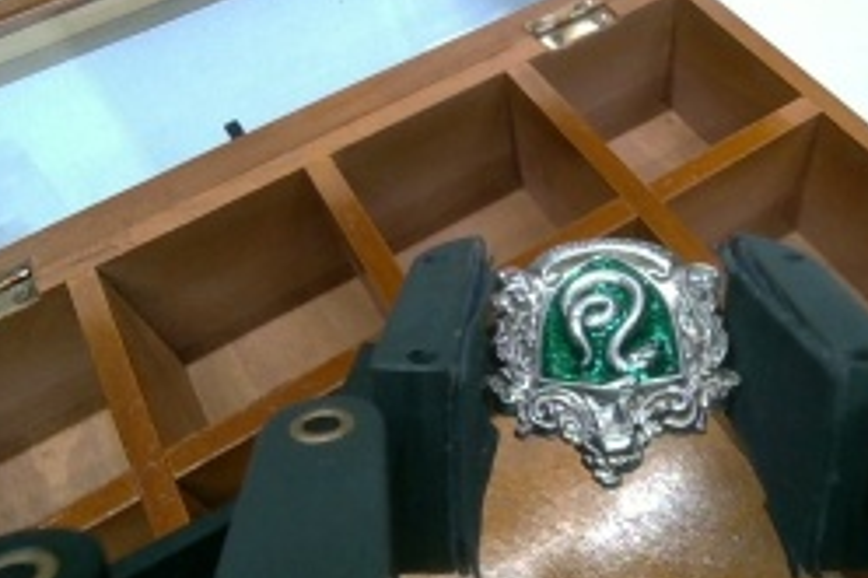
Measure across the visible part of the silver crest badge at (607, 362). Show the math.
True span ≈ 2.6 cm
Opposite edges: (498, 362), (726, 362)
Span in pixels = 726 - 498 = 228 px
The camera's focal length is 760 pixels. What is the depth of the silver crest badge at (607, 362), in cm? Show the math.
Depth = focal length · true span / span in pixels = 760 · 2.6 / 228 = 8.7 cm
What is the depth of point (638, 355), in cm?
8.6
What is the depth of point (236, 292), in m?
0.219
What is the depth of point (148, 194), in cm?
20.4
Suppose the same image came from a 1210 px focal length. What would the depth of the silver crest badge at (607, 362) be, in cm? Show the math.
Depth = focal length · true span / span in pixels = 1210 · 2.6 / 228 = 13.8 cm
